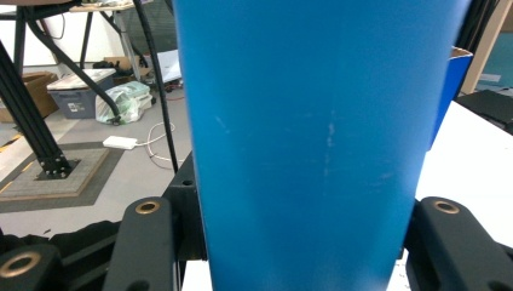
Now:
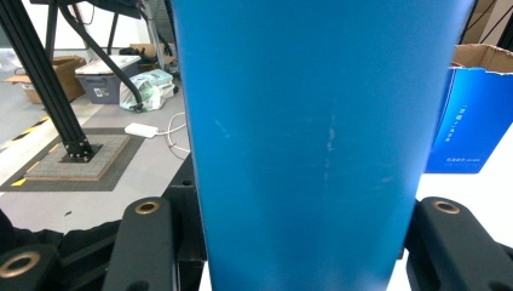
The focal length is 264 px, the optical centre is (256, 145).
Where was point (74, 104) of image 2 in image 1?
[47, 121]
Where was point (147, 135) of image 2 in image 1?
[126, 147]
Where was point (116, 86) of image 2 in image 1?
[92, 100]
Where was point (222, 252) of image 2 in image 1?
on the gripper
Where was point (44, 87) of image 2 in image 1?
[15, 104]
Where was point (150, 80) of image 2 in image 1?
[127, 92]
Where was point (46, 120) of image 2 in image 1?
[18, 139]
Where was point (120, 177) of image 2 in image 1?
[101, 191]
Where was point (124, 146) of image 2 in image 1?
[103, 159]
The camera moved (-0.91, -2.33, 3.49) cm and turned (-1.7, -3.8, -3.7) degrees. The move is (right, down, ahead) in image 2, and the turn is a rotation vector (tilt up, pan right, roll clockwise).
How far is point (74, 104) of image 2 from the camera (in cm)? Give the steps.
In image 1: (47, 121)
Lens distortion: small
With the camera's turn undone = (47, 121) rotated by (1.7, 3.8, 3.7) degrees = (75, 102)
Disparity in y = 102 - 104 = -2 px, too small to triangulate
Depth ~ 212.7 cm
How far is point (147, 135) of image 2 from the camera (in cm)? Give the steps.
In image 1: (126, 147)
Lens distortion: small
With the camera's turn undone = (126, 147) rotated by (1.7, 3.8, 3.7) degrees = (147, 132)
Disparity in y = 132 - 135 = -3 px, too small to triangulate
Depth ~ 171.8 cm
